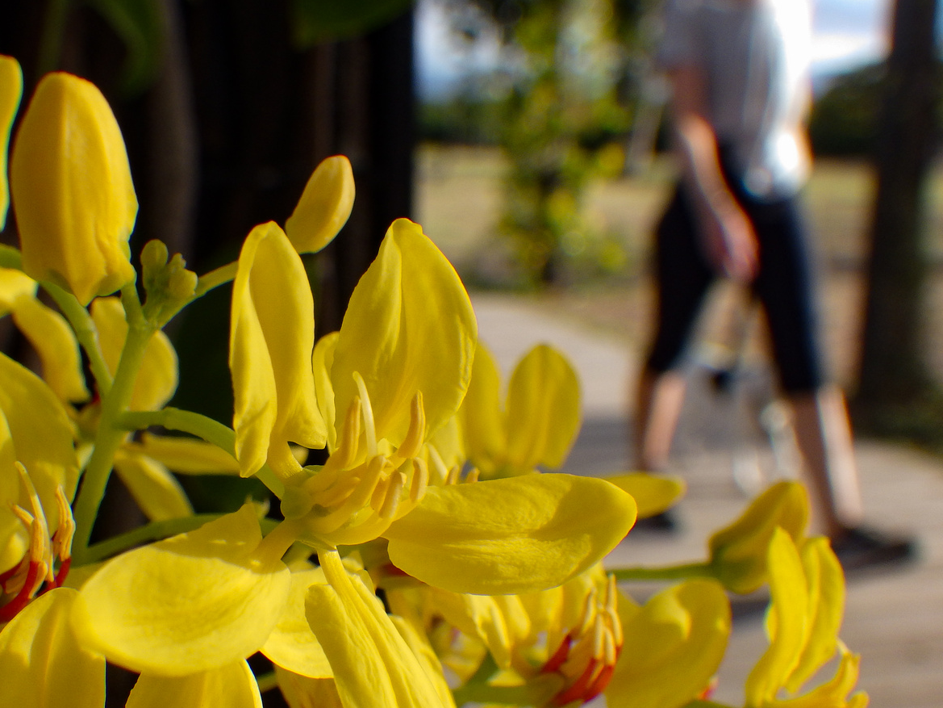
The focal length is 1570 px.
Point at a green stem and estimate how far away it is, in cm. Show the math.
Location: (109, 433)
Opposite edges: (72, 563), (130, 284)
Size in the image = √((130 - 72)² + (563 - 284)²) = 285 px
Physical size ≈ 1.8 cm
Depth = focal length · physical size / size in the image = 1570 · 1.8 / 285 = 9.9 cm
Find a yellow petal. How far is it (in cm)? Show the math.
Location: (510, 532)
Opposite edges: (389, 550), (636, 513)
Size in the image = √((636 - 389)² + (550 - 513)²) = 250 px
Physical size ≈ 1.5 cm
Depth = focal length · physical size / size in the image = 1570 · 1.5 / 250 = 9.4 cm
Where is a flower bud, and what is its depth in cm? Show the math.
Location: (72, 190)
Opposite edges: (60, 72), (86, 304)
Size in the image = √((86 - 60)² + (304 - 72)²) = 233 px
Physical size ≈ 1.4 cm
Depth = focal length · physical size / size in the image = 1570 · 1.4 / 233 = 9.4 cm
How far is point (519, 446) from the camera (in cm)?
10.8
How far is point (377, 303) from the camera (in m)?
0.10
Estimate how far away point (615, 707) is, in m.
0.10
